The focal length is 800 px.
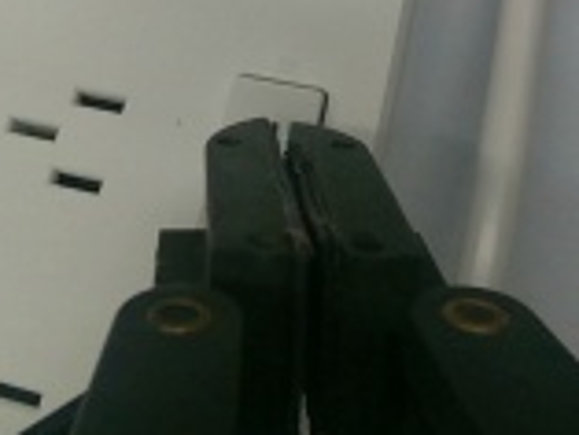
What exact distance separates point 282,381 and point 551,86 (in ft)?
0.28

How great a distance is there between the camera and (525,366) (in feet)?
0.22

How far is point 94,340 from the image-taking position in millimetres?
113

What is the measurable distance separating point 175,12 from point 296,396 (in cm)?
6.6

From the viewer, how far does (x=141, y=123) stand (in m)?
0.12

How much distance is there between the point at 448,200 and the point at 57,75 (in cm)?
6.8

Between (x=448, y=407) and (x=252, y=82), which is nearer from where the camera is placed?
(x=448, y=407)

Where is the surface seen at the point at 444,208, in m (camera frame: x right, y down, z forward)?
(0.026, -0.002, 0.138)

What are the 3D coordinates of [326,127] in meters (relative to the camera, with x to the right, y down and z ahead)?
(0.005, -0.013, 0.116)

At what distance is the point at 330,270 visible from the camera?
7.7 cm

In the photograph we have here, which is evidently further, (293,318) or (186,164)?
(186,164)

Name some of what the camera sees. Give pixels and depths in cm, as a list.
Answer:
- power strip (53,53): 12.1 cm
- small white switch (282,97): 11.7 cm

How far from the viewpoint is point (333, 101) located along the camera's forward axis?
11.7cm

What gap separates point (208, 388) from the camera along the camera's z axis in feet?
0.21

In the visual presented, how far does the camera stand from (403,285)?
0.249 feet

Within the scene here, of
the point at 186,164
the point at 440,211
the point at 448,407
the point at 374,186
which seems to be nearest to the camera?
the point at 448,407

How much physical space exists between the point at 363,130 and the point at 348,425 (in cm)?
5.0

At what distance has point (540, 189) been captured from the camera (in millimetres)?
138
